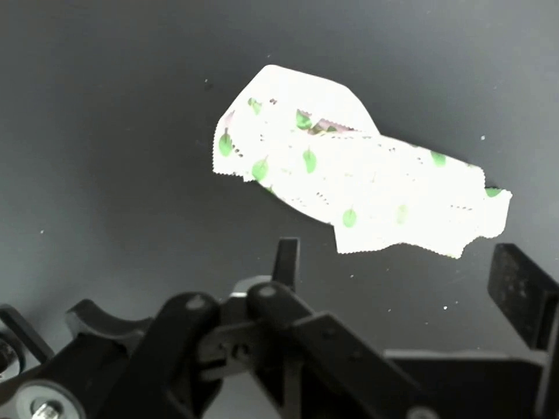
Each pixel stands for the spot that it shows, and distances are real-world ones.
[INFO] measured distance pixel column 45, row 113 to pixel column 48, row 68: 36 millimetres
[INFO] pixel column 48, row 68 range from camera: 360 millimetres
[INFO] pixel column 254, row 362 camera depth: 118 millimetres
[INFO] estimated depth of pixel column 9, row 96: 374 millimetres
[INFO] pixel column 523, row 222 range from camera: 320 millimetres
[INFO] range pixel column 523, row 222 to pixel column 9, row 96: 428 millimetres
[INFO] viewer distance to pixel column 197, row 68: 336 millimetres
